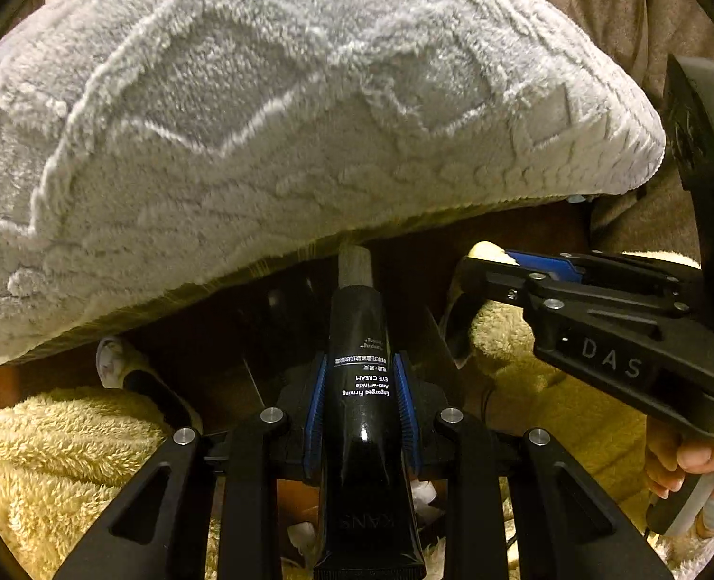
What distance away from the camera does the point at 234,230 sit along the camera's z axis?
0.135 m

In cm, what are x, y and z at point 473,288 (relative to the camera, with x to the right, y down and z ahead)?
(5.6, -0.1, 13.3)

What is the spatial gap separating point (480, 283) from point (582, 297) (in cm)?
5.6

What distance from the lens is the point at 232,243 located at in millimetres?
143

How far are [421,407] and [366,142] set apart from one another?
0.110 metres

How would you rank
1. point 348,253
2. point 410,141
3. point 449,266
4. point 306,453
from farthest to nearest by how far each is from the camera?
point 449,266
point 348,253
point 410,141
point 306,453

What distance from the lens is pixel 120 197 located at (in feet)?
0.279

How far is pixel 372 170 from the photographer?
0.139 m

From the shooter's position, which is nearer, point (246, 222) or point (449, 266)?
point (246, 222)

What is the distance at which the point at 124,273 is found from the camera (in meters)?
0.117

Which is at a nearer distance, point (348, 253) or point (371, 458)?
point (371, 458)

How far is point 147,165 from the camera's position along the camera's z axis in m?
0.082

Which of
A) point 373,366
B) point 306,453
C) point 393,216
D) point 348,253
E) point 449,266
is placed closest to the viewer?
point 306,453

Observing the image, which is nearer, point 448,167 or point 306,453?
point 306,453

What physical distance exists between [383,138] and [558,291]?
9.8cm

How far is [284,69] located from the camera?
0.254 ft

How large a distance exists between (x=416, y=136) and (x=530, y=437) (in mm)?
132

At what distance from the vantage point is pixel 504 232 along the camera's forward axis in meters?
0.677

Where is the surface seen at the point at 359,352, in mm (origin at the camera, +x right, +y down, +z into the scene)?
(1, 22, 104)

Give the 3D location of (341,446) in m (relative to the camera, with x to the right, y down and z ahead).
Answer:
(-0.005, 0.050, 0.083)

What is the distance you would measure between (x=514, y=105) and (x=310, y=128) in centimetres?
11.5

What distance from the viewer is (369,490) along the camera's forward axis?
0.245 ft

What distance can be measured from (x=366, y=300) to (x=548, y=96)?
6.65 inches
